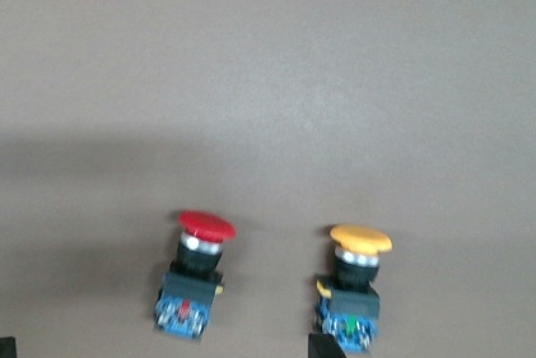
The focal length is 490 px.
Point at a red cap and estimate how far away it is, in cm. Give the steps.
Pixel: (205, 226)
Edges: (179, 216), (233, 237)
Size in the image = sqrt((233 - 179)^2 + (237 - 216)^2) = 58 px
Actual size ≈ 3.7 cm
Depth = focal length * actual size / size in the image = 490 * 3.7 / 58 = 31.3 cm
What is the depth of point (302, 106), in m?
0.326
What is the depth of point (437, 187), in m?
0.330
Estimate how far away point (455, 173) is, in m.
0.329
